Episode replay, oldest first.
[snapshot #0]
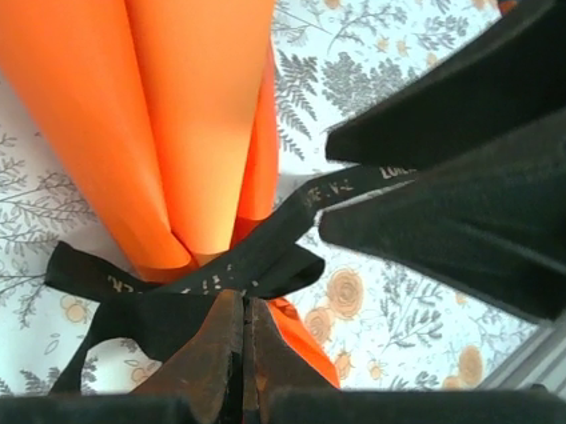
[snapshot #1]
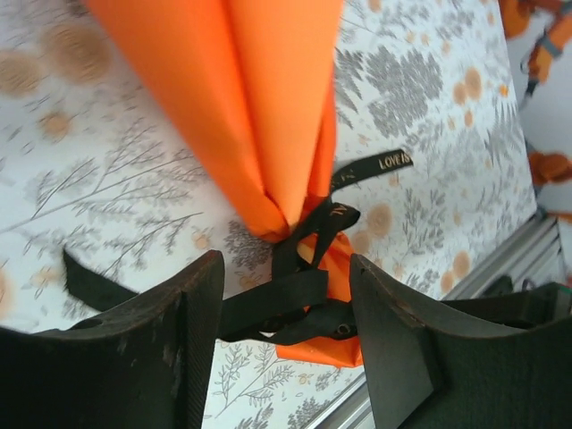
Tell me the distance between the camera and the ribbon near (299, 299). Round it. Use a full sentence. The camera is separated from the ribbon near (299, 299) by 24 centimetres.
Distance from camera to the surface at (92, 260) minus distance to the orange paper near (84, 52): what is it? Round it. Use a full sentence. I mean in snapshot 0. The distance from the camera to the surface at (92, 260) exceeds that to the orange paper near (84, 52) by 6 centimetres.
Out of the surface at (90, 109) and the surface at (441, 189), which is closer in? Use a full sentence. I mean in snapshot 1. Between the surface at (90, 109) and the surface at (441, 189), the one that comes first in depth is the surface at (90, 109).
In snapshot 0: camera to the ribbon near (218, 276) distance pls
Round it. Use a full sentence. The ribbon near (218, 276) has a depth from the camera of 27 centimetres.
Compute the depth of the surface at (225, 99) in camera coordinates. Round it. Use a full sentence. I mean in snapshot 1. The distance between the lens and the surface at (225, 99) is 22 centimetres.
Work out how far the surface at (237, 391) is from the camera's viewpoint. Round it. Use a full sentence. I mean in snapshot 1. Along the camera's viewing axis, the surface at (237, 391) is 31 centimetres out.
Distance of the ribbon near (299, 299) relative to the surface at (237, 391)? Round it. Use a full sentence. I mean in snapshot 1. The ribbon near (299, 299) lies at a distance from the surface at (237, 391) of about 13 centimetres.
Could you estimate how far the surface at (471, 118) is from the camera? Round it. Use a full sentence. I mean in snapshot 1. Looking through the camera, the surface at (471, 118) is about 51 centimetres away.
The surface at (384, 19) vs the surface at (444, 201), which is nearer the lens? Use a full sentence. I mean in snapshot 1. Of the surface at (384, 19) and the surface at (444, 201), the lower depth value goes to the surface at (384, 19).
